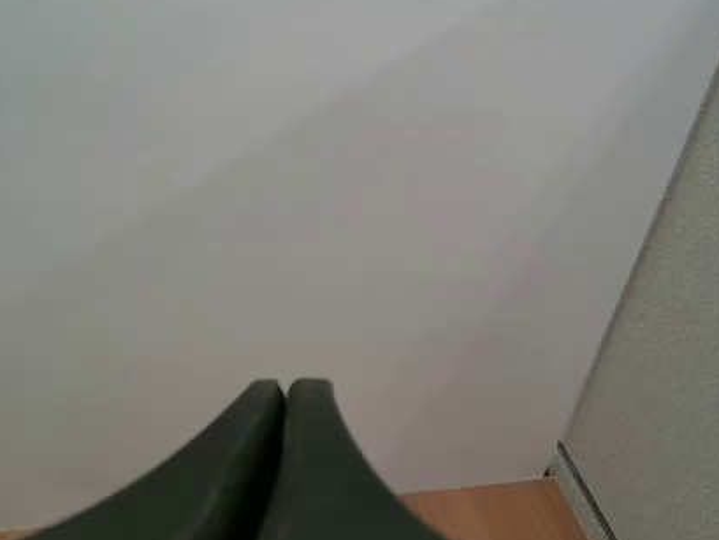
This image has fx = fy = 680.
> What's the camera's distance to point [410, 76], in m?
0.437 m
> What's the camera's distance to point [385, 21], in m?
0.411 m
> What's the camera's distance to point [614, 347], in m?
0.628 m
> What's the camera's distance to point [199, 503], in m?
0.072 m
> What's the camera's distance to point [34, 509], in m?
0.612 m
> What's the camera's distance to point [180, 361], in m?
0.541 m
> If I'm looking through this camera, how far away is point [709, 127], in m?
0.505 m
